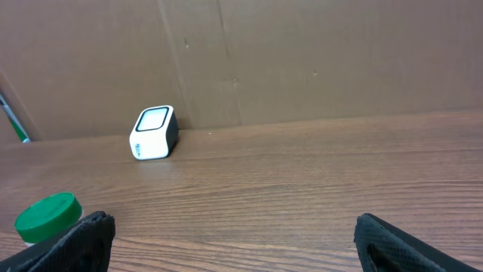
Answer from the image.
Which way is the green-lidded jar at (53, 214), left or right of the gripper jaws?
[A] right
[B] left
B
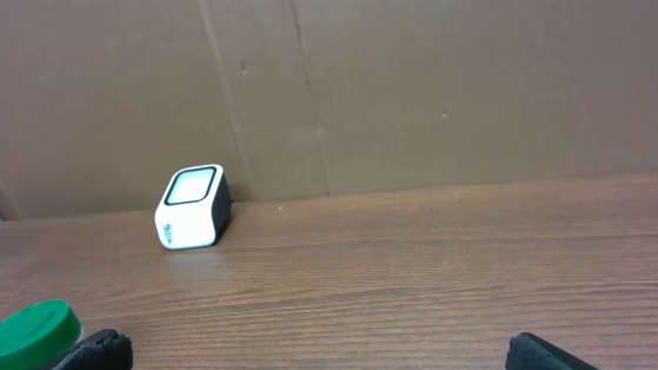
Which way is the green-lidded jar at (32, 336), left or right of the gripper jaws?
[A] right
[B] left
B
